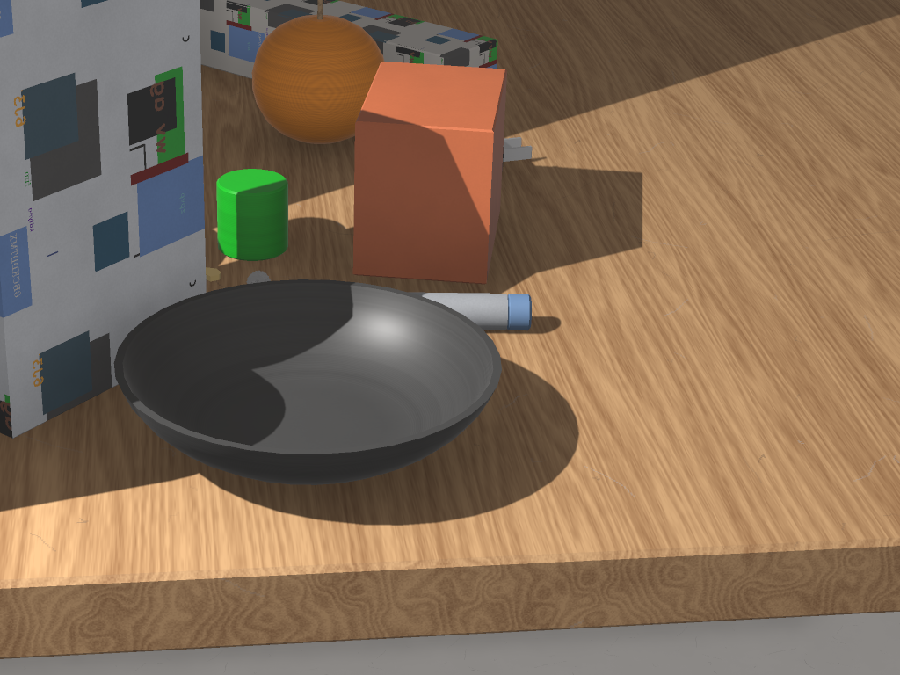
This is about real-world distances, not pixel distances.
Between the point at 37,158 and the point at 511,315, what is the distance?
0.21 meters

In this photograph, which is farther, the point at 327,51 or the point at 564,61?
the point at 564,61

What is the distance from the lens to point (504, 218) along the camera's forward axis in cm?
86.5

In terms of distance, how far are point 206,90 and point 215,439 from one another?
44.7 centimetres

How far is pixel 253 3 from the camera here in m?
1.02

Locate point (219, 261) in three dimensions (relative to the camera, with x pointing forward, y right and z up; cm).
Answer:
(80.9, -10.0, 3.3)

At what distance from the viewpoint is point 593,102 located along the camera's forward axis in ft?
3.35

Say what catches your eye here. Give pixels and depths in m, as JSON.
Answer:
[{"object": "bowl", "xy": [308, 379], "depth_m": 0.704}, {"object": "cylinder", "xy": [252, 214], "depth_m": 0.801}]

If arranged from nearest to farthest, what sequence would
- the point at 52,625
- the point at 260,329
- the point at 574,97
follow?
the point at 52,625 → the point at 260,329 → the point at 574,97

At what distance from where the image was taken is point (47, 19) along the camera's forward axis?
62.0 centimetres

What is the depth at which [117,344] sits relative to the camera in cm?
69.5

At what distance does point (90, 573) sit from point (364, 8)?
19.95 inches

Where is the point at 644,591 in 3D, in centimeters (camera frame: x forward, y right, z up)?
(61.7, 6.4, -8.4)

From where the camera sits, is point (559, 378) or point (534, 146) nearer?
point (559, 378)

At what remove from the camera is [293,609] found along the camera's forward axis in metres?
0.60

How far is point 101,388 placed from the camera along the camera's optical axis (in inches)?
27.35

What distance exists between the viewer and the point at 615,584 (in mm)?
615

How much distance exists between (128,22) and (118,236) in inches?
3.10
